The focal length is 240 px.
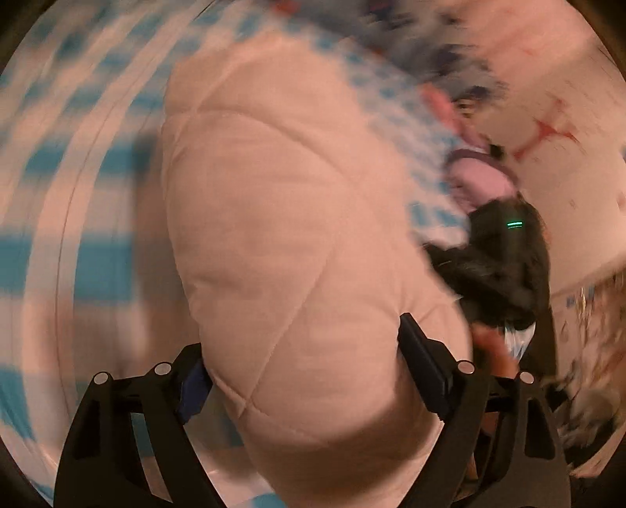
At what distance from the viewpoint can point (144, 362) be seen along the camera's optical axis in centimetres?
13.1

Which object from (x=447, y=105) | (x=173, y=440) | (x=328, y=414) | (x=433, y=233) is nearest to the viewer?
(x=173, y=440)

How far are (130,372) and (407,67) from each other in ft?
4.204

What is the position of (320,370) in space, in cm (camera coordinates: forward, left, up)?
(7.6, -0.3, -4.0)

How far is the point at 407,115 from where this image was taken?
64.3 centimetres

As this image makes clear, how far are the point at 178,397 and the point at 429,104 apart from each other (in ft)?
3.802

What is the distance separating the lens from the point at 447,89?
3.164ft

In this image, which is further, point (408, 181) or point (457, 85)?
point (457, 85)

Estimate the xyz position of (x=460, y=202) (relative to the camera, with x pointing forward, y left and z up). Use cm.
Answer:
(58.7, -42.8, 15.2)

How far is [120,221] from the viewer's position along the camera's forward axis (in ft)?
0.499

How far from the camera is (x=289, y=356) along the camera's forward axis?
0.252 ft

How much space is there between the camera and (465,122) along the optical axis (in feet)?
2.973

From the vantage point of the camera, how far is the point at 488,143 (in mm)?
1225

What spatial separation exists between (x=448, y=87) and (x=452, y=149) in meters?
0.575

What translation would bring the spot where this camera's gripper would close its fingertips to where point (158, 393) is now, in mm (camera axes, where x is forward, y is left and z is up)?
(-75, 48, -9)

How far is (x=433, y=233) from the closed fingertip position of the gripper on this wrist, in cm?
38.2

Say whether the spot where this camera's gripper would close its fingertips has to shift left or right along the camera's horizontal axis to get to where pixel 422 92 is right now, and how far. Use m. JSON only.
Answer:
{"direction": "right", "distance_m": 0.525}

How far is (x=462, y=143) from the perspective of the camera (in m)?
0.858

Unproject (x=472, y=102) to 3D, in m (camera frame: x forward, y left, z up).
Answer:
(0.976, -0.957, 0.912)

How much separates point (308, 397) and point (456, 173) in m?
0.735

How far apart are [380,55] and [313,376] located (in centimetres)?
119.7

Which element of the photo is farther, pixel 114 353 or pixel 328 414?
pixel 114 353

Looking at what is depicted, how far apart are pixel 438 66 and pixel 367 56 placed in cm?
50.3

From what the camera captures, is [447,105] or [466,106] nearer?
[447,105]

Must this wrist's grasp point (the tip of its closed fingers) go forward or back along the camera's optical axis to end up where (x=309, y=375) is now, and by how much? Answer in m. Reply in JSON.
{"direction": "back", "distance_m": 0.055}

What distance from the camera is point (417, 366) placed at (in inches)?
3.37

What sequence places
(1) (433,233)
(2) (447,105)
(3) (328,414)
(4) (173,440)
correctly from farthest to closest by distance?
(2) (447,105) > (1) (433,233) > (3) (328,414) > (4) (173,440)
